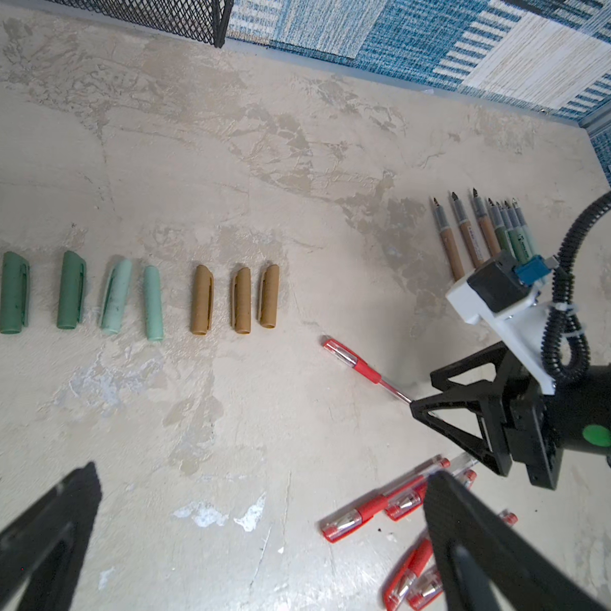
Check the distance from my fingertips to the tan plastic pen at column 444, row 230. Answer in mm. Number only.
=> 434
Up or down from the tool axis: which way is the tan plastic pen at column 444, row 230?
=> down
